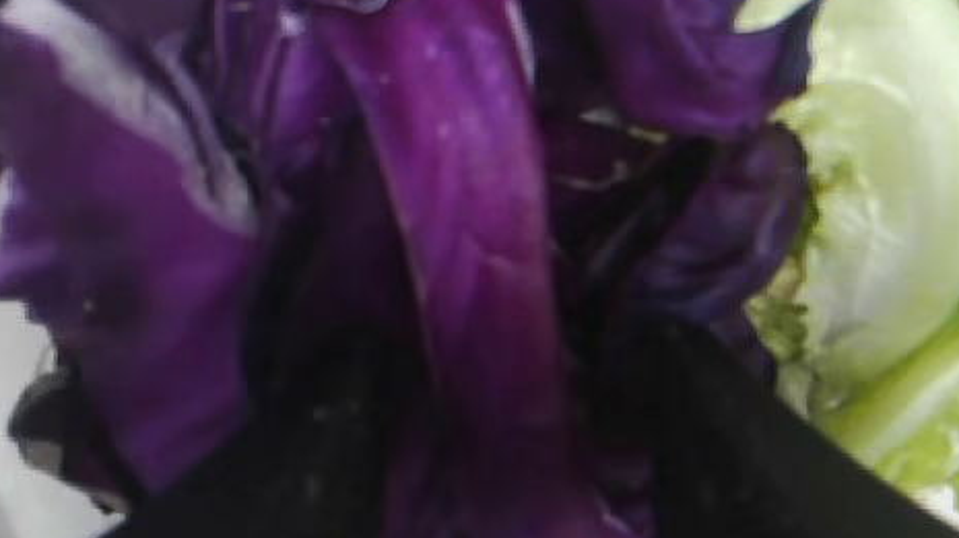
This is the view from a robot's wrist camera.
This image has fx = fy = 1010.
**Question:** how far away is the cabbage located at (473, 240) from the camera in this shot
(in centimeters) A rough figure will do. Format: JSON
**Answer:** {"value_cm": 11}

